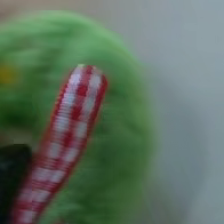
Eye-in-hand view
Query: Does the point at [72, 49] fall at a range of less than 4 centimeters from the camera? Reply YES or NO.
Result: NO
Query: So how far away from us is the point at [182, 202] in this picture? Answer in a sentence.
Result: I'd estimate 10.3 centimeters.
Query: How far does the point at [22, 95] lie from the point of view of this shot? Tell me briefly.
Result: Estimated at 9.4 centimeters.
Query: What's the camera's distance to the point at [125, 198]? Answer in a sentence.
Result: The point at [125, 198] sits about 8.8 centimeters away.
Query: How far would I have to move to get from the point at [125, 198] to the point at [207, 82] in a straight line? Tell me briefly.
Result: ~4.0 centimeters
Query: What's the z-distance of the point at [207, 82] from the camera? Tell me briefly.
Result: Looks like 11.1 centimeters.
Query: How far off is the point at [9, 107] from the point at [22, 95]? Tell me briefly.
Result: Roughly 0.4 centimeters.
